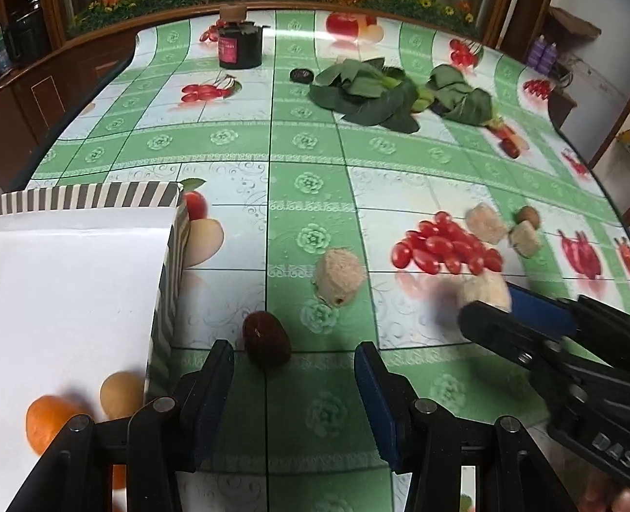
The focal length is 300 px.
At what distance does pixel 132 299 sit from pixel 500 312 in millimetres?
184

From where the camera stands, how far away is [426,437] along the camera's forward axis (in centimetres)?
6.4

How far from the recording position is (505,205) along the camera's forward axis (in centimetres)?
23.6

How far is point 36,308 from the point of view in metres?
0.121

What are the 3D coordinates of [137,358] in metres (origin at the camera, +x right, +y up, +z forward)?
(-0.088, -0.050, 0.124)

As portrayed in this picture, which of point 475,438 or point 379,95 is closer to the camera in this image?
point 475,438

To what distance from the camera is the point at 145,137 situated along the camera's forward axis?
22.6 cm

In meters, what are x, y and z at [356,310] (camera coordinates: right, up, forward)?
(0.022, -0.029, 0.159)

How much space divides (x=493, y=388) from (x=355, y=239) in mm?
127

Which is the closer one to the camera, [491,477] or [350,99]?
[491,477]

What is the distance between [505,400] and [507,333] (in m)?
0.071

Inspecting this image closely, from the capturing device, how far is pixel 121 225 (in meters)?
0.159

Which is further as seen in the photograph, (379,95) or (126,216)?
(379,95)

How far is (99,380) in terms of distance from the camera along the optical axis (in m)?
0.112

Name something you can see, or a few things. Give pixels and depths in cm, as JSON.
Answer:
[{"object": "dark red date", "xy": [266, 338], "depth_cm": 12.9}, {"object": "tan round fruit", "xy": [122, 394], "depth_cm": 9.7}, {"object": "striped white box", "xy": [54, 194], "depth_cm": 13.2}]

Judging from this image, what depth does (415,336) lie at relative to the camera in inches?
6.11

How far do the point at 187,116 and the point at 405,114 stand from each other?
0.225 meters

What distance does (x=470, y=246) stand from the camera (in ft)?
0.650
